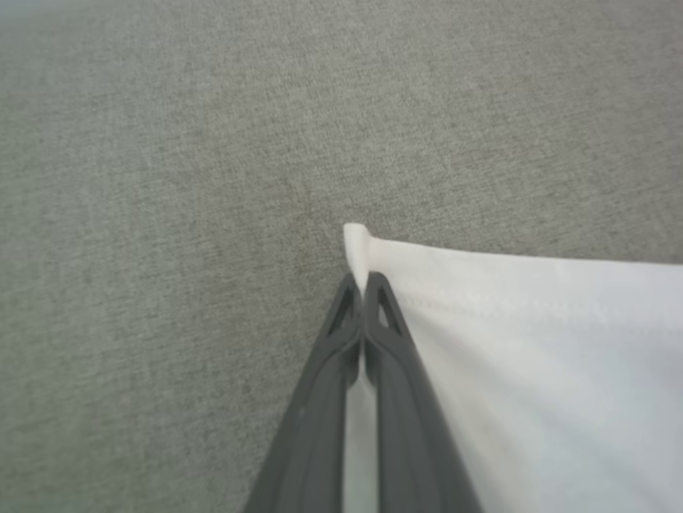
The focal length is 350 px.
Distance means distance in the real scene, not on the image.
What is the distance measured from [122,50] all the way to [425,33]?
0.327 feet

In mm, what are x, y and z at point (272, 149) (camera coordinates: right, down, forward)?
(-20, -30, 99)

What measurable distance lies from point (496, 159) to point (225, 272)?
0.272ft

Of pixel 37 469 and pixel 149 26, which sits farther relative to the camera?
pixel 149 26

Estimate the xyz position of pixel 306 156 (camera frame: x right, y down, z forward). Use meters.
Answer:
(-0.010, -0.029, 0.099)

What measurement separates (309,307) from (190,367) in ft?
0.101

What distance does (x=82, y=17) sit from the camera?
11.8 cm

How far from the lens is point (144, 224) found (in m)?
0.092

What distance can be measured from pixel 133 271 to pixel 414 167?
0.080 meters

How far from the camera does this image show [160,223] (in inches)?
3.64

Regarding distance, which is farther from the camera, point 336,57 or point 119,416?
point 336,57

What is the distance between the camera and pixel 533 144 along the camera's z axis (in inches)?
3.96

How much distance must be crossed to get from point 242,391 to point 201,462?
0.058ft

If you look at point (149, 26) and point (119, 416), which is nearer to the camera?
point (119, 416)

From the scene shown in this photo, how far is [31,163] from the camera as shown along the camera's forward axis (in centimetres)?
9.8

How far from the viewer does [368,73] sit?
108 millimetres

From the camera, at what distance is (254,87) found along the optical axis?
0.349 ft

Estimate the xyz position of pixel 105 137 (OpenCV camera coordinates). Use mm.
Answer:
(-68, -34, 101)

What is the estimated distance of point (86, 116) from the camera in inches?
4.05

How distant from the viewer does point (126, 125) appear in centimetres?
10.2
